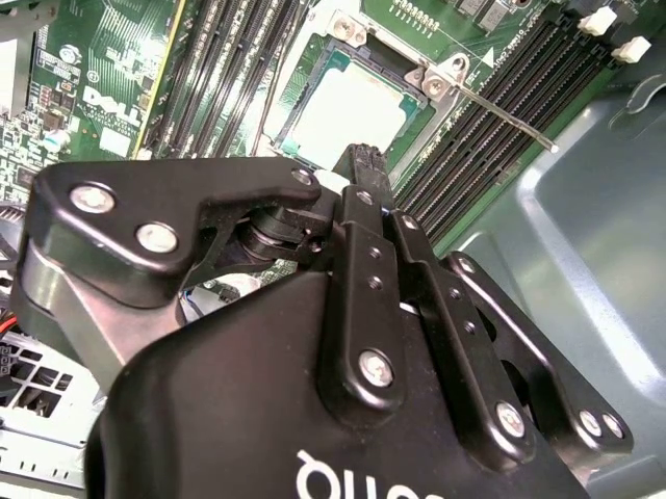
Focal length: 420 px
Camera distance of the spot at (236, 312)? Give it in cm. 7.3 centimeters
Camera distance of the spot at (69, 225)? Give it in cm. 6.5 centimeters
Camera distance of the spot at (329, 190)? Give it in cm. 13.9 centimeters
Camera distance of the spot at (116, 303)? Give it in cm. 7.1 centimeters
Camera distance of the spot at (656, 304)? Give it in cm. 13.2 centimeters
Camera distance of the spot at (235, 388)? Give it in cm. 6.0 centimeters
